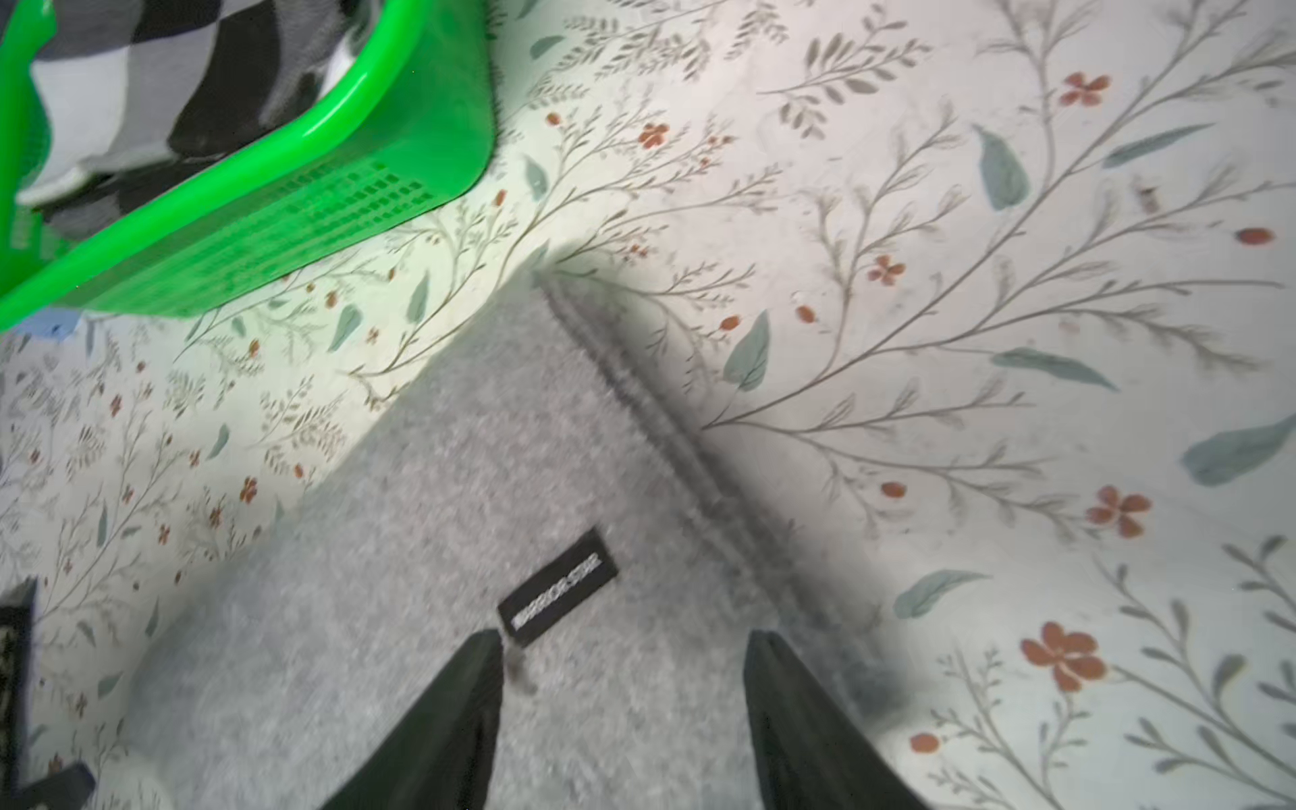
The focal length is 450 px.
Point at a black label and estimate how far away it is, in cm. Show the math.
Pixel: (582, 569)
Endpoints: (542, 569), (573, 608)
Size in the image = sqrt((573 - 542)^2 + (608 - 569)^2) = 50 px
Actual size ≈ 1.7 cm
Depth = focal length * actual size / size in the image = 450 * 1.7 / 50 = 15.3 cm
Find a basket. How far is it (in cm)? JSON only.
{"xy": [389, 147], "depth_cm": 21.4}
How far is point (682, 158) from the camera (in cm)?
23.0
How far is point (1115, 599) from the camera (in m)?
0.14
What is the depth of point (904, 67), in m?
0.20
